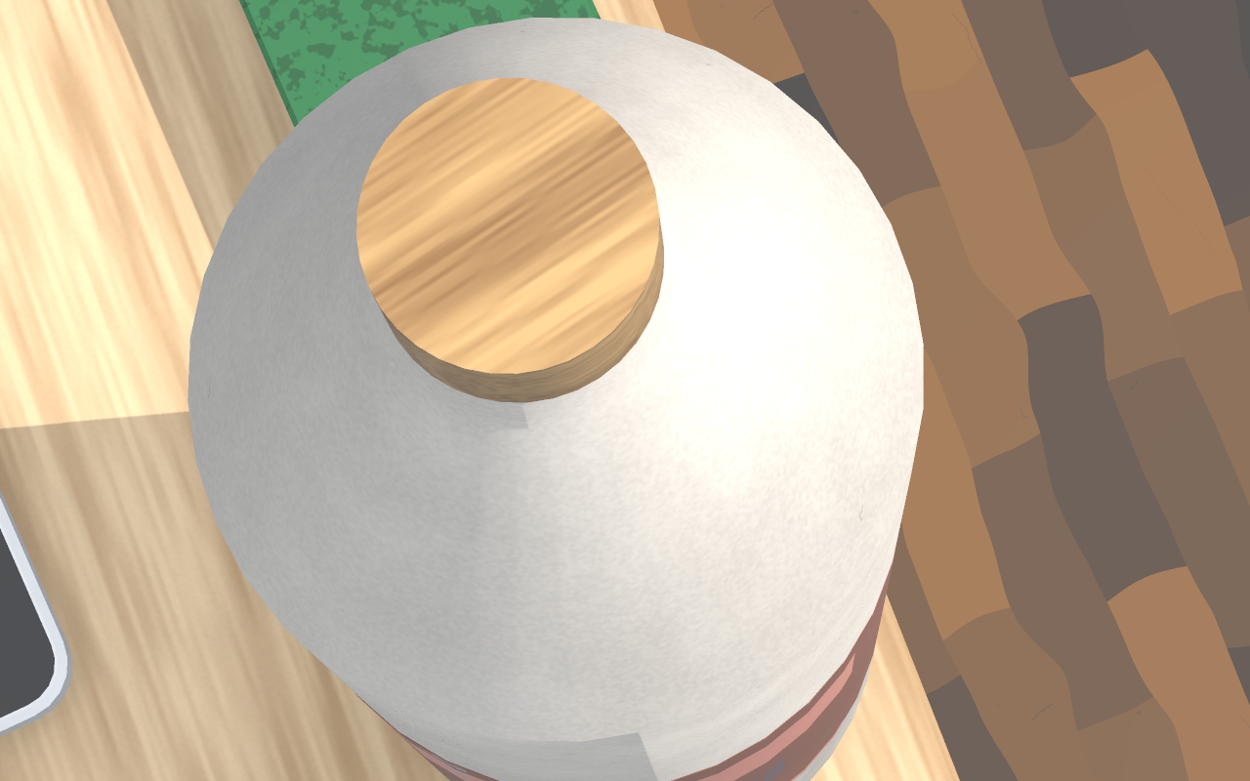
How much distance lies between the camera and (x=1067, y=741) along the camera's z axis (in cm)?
138.7

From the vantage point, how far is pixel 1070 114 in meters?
1.430

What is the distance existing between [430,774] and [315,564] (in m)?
0.247

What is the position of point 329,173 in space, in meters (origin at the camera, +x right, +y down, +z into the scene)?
(-0.034, -0.025, 0.427)

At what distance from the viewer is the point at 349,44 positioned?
0.656m

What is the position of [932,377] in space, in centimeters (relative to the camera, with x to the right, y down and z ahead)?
(11.5, -0.5, 141.4)

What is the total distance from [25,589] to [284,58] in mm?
107

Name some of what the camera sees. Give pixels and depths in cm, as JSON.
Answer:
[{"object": "bottle", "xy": [566, 405], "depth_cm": 38.8}]

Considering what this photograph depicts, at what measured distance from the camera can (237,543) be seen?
44.3cm

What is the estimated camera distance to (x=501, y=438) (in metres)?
0.395

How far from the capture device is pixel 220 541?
68.2 centimetres

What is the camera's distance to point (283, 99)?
2.149 feet

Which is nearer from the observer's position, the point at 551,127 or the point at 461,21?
the point at 551,127

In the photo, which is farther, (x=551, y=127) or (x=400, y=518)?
(x=400, y=518)

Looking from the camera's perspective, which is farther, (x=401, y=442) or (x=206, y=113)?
(x=206, y=113)

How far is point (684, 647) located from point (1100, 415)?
3.261 ft

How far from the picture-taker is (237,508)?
1.444 feet

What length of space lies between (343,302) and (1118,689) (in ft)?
3.330
